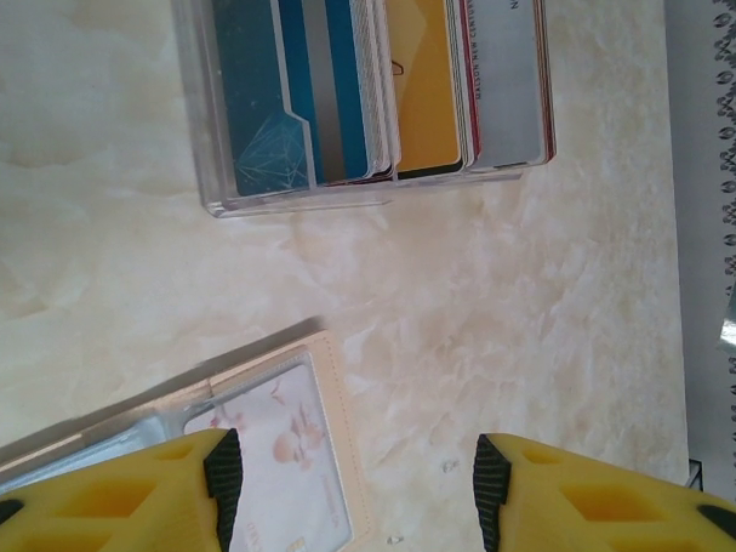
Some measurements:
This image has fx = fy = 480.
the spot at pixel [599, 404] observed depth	413 mm.
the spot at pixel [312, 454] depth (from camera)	208 mm.
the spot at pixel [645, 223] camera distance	491 mm.
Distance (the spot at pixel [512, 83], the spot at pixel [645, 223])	380 mm.
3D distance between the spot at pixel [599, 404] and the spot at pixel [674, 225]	268 mm.
